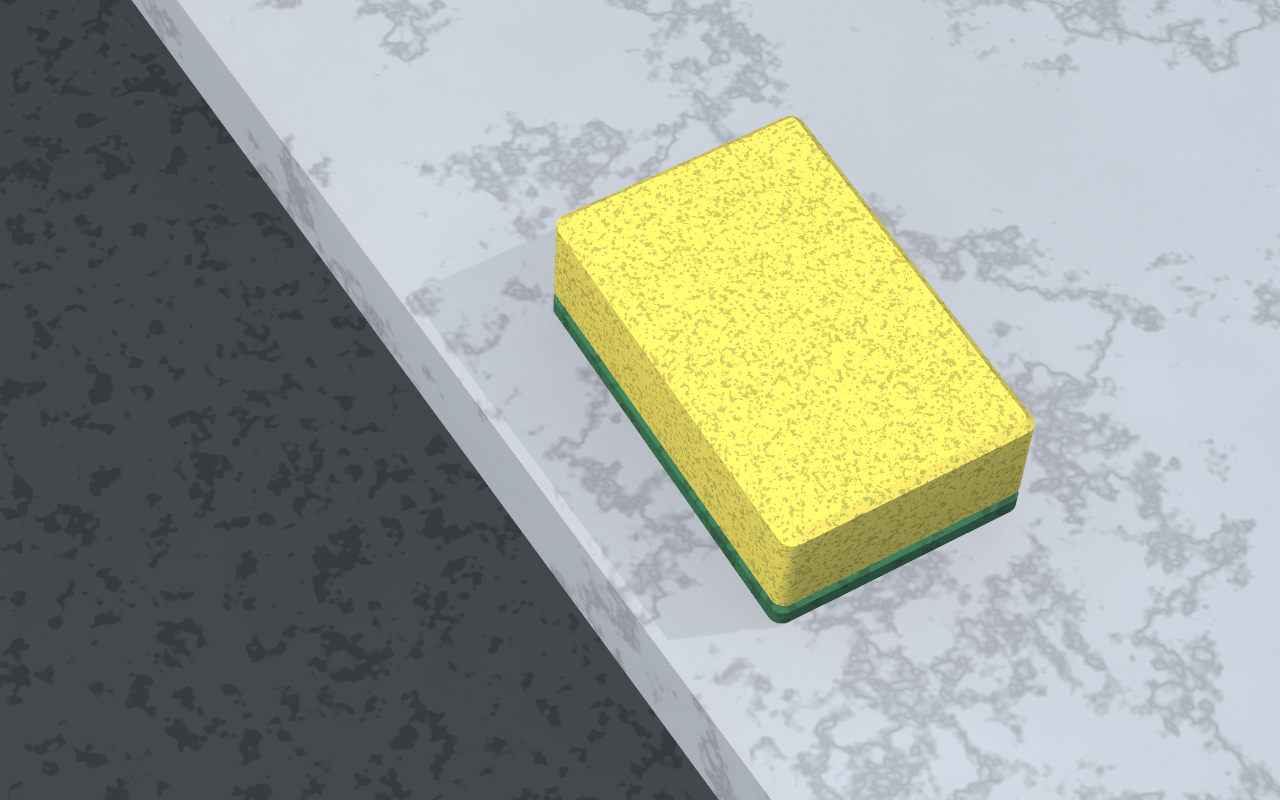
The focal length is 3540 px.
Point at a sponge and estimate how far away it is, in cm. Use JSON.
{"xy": [789, 367], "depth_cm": 72.4}
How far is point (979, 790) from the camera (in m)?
0.71
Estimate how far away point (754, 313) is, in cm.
73.2
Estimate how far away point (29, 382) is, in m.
1.73
